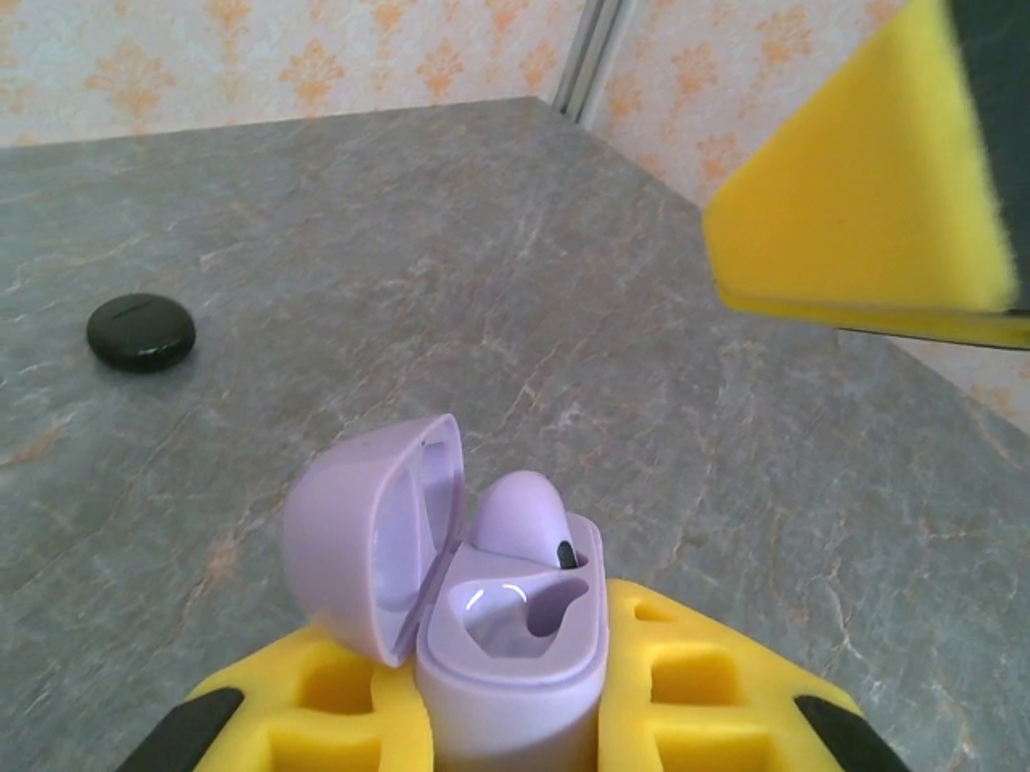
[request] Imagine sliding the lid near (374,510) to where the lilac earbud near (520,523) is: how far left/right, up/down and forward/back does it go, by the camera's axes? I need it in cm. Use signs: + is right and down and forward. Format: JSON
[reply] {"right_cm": 1.5, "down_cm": 0.6, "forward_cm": 2.1}
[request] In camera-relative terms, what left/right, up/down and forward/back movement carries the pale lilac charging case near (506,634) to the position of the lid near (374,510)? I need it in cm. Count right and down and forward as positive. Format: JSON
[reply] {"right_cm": -1.3, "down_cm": -1.6, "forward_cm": -1.1}
